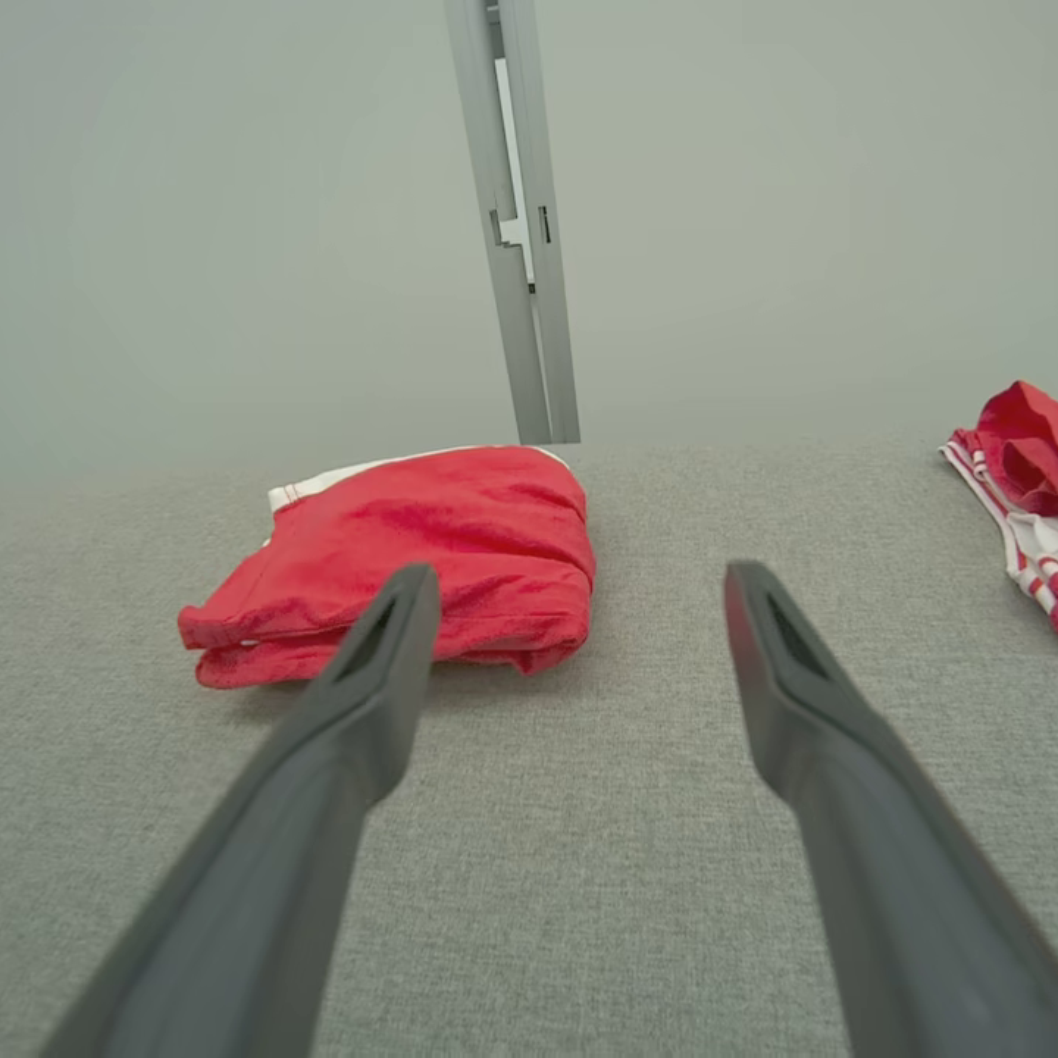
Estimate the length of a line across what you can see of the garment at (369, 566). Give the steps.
True span ≈ 15.2 cm
Endpoints: (233, 573), (592, 555)
Apparent span = √((592 − 233)² + (573 − 555)²) = 359 px
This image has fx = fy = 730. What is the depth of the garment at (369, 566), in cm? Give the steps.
Depth = focal length × true span / apparent span = 730 × 15.2 / 359 = 30.9 cm
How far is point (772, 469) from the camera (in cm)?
43.6
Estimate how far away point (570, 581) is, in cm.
28.6
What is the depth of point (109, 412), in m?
0.958
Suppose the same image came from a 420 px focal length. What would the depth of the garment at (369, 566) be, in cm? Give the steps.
Depth = focal length × true span / apparent span = 420 × 15.2 / 359 = 17.8 cm
